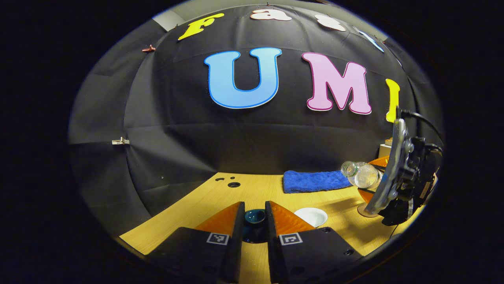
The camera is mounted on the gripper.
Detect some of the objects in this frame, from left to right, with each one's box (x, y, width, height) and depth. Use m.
blue letter U: [204, 47, 78, 61], 0.449 m
blue towel: [283, 170, 69, 23], 0.456 m
white bowl: [294, 207, 34, 21], 0.218 m

